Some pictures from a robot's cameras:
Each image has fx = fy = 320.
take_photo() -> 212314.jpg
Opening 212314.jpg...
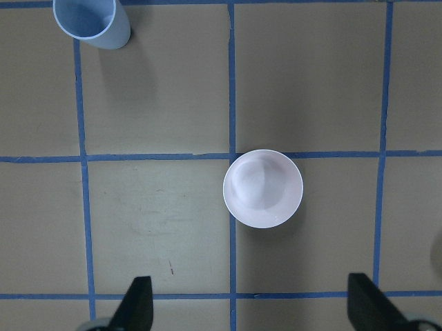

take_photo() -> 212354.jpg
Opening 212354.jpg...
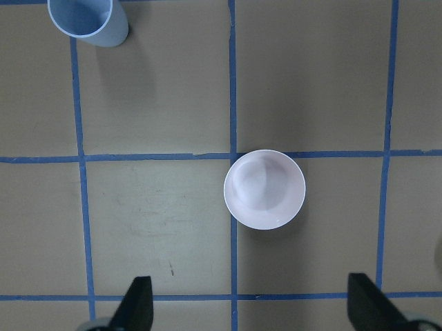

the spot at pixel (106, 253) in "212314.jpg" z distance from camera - 0.533 meters.
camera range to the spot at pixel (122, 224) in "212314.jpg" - 0.528 meters.
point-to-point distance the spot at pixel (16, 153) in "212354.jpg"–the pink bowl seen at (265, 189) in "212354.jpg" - 0.397 meters.
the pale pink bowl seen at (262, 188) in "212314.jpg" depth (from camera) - 0.517 meters.
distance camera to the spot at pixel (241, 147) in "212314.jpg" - 0.512 meters.
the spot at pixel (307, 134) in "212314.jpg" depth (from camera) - 0.509 meters.
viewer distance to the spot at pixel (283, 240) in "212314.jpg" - 0.529 meters.
